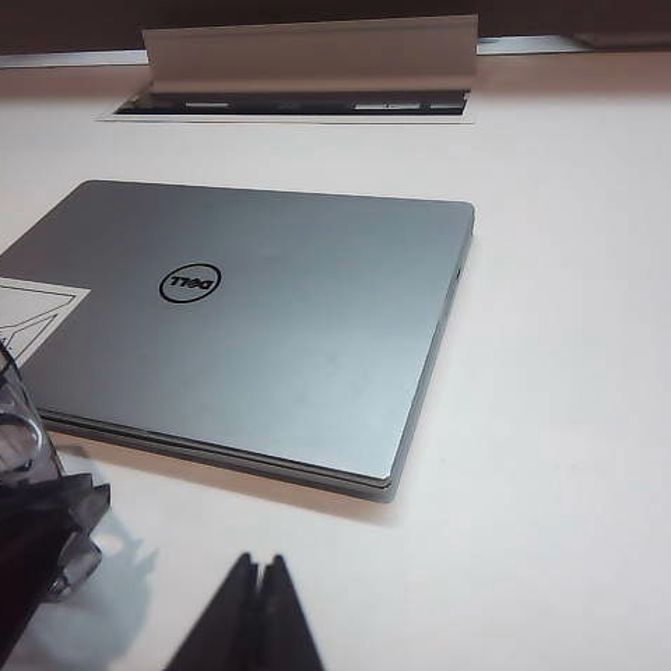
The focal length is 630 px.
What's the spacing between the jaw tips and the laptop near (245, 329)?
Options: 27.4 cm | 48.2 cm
27.4 cm
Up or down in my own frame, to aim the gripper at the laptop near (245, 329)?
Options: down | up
down
